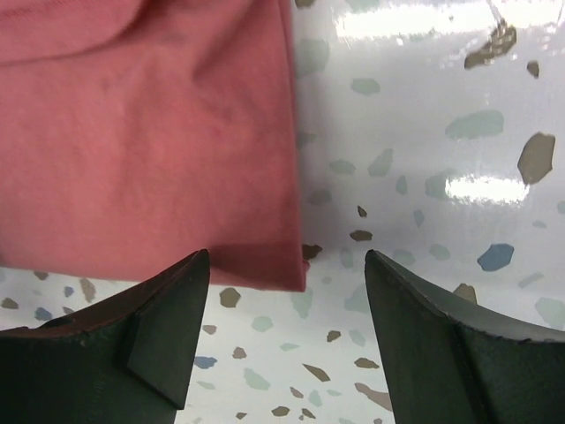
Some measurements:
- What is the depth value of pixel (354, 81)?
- 0.14 meters.
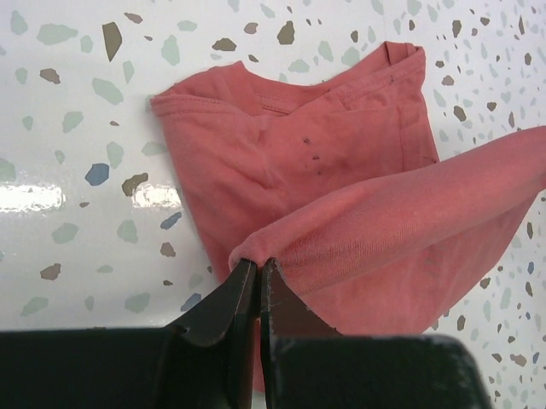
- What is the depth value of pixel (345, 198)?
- 0.16 meters.
